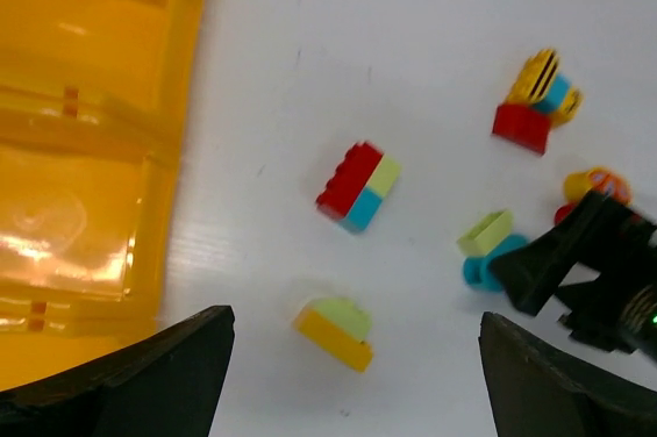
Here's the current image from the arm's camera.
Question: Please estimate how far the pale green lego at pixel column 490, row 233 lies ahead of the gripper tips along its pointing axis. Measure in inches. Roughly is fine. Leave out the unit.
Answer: 8

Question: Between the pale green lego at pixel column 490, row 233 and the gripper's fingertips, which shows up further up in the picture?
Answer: the pale green lego at pixel column 490, row 233

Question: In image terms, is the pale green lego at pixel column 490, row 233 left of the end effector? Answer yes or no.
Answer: no

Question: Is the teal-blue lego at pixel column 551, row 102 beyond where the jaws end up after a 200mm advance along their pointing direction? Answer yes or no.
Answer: yes

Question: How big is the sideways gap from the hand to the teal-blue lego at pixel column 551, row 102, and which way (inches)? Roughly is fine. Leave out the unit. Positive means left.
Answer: -7

